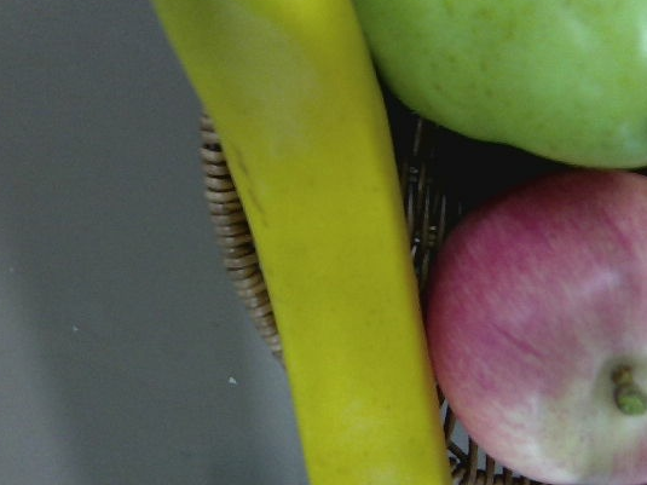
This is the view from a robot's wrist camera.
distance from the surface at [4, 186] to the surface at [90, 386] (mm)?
The distance is about 88 millimeters.
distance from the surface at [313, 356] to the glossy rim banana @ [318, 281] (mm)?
The distance is about 20 millimeters.
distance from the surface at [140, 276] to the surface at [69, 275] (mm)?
The distance is about 27 millimeters.
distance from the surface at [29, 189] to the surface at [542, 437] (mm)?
The distance is about 181 millimeters.
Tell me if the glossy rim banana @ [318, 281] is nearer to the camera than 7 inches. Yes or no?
yes
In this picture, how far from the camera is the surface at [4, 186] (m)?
Approximately 0.199 meters.
